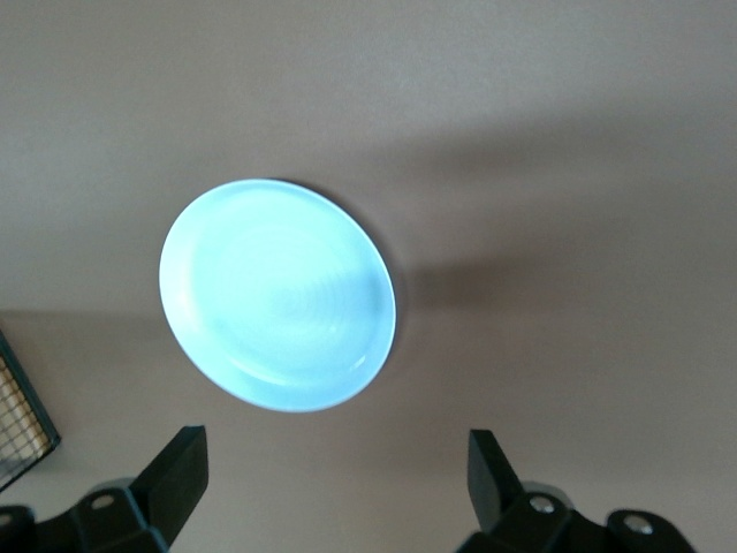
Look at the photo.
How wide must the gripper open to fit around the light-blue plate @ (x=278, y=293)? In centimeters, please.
about 18.9 centimeters
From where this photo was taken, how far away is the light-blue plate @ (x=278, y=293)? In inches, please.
about 13.6 inches
